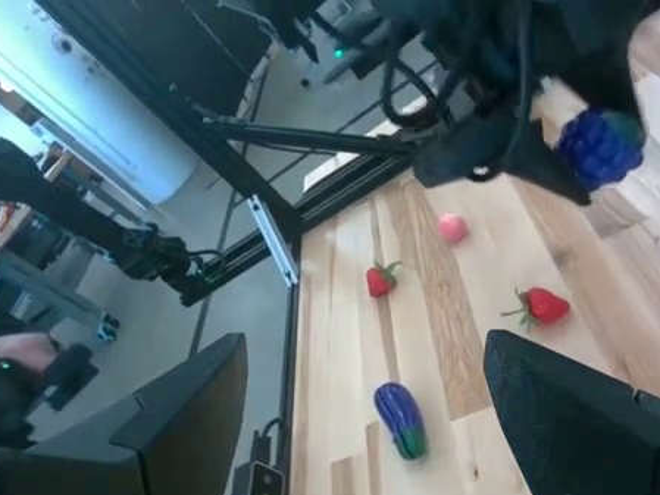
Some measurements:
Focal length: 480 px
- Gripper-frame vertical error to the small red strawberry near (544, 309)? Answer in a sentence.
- In the gripper's own frame, the vertical correction needed to align with the small red strawberry near (544, 309) is 4.6in down.
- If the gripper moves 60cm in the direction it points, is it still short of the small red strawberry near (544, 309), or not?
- no
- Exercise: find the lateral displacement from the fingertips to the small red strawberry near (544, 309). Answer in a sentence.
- The arm's lateral step to align the jaws with the small red strawberry near (544, 309) is 6.9in right.
